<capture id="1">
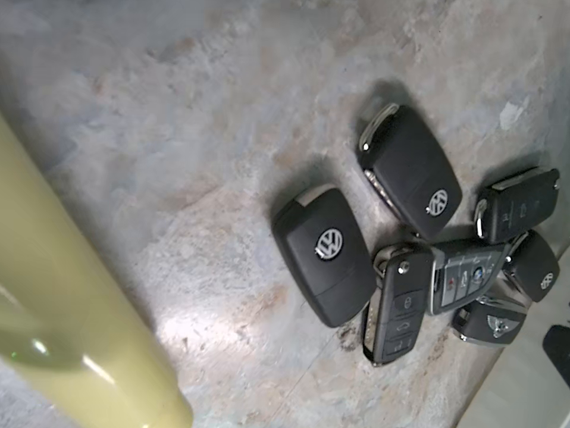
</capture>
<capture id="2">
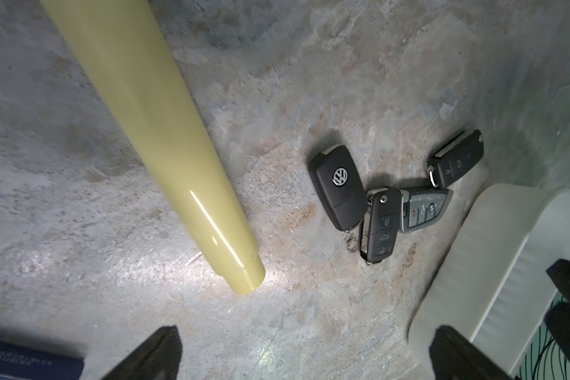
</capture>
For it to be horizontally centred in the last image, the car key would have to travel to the left.
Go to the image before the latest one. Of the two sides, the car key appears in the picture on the right.
